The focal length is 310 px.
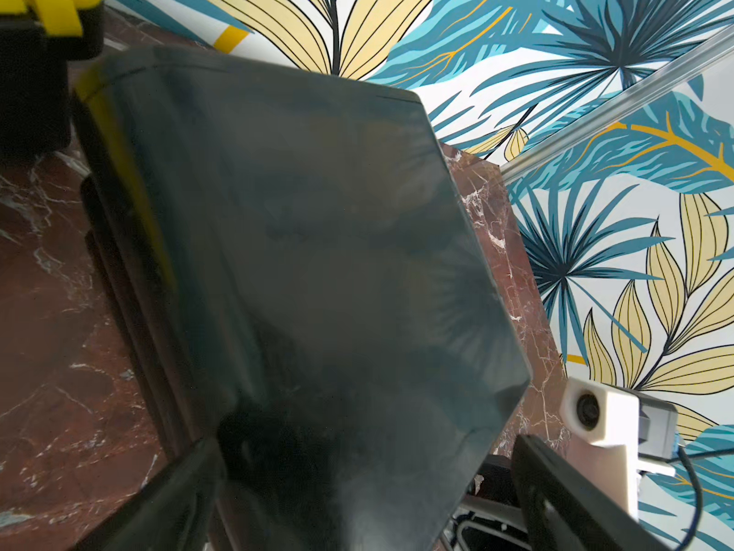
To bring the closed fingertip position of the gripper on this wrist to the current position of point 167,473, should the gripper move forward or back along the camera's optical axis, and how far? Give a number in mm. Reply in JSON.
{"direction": "back", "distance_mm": 19}

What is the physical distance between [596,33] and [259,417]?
64.3cm

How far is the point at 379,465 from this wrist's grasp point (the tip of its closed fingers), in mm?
23

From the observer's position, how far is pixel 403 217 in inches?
6.71

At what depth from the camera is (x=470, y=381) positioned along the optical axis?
16.4 centimetres

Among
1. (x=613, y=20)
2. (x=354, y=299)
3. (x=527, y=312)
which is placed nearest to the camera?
(x=354, y=299)

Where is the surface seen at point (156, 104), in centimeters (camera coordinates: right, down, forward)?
(-7.1, -5.4, 10.2)

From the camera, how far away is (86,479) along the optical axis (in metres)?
0.190

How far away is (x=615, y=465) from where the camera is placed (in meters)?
0.175

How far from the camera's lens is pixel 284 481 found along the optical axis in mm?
92

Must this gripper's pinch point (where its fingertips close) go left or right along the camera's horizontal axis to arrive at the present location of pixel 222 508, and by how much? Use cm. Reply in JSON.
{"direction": "left", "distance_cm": 4.0}

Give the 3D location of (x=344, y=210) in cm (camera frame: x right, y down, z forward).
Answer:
(-1.0, -2.8, 14.5)

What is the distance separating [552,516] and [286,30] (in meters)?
0.430

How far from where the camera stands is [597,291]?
67.1 centimetres

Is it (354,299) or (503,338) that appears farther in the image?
(503,338)

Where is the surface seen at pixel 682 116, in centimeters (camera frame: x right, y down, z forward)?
(57.9, -27.3, 56.5)

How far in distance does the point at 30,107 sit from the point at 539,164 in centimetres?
85.1

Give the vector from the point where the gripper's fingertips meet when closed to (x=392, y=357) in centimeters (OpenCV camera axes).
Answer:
(1.1, -1.7, 4.0)

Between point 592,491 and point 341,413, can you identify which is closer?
point 592,491

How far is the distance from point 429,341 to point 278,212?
91 millimetres

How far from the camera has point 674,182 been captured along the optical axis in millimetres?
575

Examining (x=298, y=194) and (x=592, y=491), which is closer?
(x=592, y=491)

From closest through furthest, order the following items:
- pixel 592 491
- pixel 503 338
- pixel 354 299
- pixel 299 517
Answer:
1. pixel 592 491
2. pixel 299 517
3. pixel 354 299
4. pixel 503 338

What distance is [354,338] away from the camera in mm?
127

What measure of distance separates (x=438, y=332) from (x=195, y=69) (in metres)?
0.150

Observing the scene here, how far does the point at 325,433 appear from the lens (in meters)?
0.104

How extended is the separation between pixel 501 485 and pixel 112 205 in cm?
25.6
